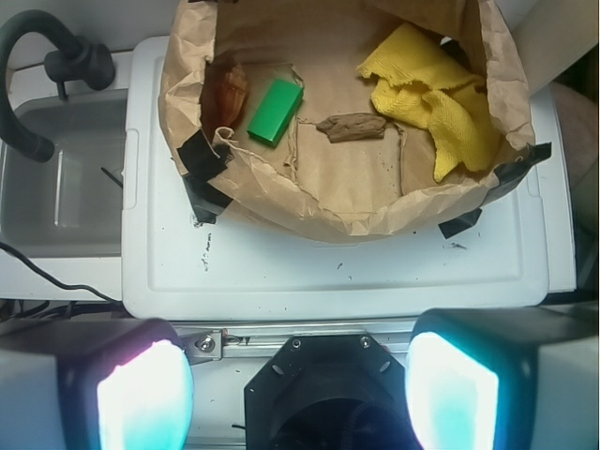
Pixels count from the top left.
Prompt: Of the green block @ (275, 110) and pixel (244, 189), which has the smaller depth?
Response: pixel (244, 189)

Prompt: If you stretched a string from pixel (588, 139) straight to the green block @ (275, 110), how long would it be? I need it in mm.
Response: 354

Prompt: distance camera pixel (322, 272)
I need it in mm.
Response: 287

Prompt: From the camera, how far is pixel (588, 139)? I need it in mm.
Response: 311

